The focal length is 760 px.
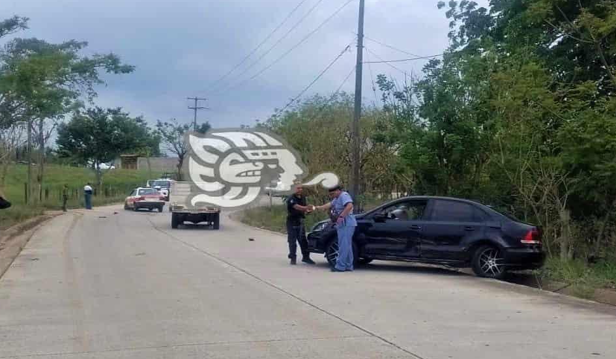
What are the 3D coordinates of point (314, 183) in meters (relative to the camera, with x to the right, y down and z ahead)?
(0.21, 0.13, 25.22)

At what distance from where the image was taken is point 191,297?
1052cm

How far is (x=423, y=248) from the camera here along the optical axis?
13521mm

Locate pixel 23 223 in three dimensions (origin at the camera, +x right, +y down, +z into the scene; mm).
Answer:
(-10276, 1585, 26988)

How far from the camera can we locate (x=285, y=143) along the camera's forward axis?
31.3 metres

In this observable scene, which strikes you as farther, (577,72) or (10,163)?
(10,163)

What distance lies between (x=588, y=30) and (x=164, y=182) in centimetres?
3927

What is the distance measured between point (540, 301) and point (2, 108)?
18.4 metres

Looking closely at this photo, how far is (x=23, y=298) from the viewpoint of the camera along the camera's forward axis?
34.9ft

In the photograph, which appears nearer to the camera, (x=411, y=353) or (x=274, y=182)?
(x=411, y=353)

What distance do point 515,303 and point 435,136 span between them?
6862mm

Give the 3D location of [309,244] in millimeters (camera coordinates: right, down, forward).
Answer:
(34, 1260, 14909)

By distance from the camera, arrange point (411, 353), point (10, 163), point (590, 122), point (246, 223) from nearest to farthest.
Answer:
1. point (411, 353)
2. point (590, 122)
3. point (246, 223)
4. point (10, 163)

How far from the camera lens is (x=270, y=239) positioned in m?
22.8

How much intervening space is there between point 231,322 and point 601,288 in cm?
550

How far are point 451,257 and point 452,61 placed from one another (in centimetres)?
586

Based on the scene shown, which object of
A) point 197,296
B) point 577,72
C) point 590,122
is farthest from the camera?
point 577,72

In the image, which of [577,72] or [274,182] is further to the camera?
[274,182]

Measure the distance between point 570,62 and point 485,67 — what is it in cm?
287

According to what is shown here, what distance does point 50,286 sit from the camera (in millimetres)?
11828

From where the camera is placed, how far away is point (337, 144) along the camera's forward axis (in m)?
28.9

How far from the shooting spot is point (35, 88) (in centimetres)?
2241

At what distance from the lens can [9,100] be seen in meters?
22.8
